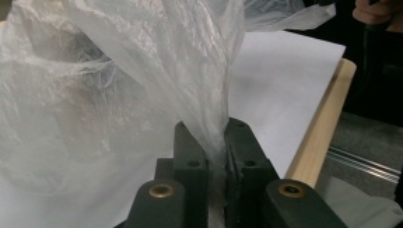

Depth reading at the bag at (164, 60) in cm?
10.0
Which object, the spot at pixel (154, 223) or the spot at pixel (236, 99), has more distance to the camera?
spot at pixel (236, 99)
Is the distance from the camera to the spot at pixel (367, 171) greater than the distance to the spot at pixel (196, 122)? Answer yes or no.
yes
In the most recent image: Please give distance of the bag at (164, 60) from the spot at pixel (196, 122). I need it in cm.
2.3
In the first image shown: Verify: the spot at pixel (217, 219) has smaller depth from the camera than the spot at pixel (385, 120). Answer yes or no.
yes
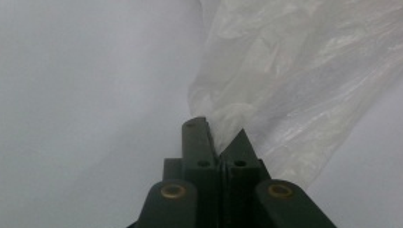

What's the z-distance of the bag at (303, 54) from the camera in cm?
13.1
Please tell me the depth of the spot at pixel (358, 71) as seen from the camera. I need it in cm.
13.4
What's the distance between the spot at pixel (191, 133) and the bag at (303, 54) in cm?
6.7
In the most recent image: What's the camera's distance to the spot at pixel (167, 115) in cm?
12.3
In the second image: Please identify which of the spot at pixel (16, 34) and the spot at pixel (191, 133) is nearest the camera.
spot at pixel (191, 133)
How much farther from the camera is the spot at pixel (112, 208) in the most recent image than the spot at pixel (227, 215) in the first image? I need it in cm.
2.2
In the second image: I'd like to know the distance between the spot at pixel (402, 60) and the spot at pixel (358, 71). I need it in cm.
2.3
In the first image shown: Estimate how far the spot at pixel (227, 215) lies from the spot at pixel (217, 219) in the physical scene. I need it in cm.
0.5
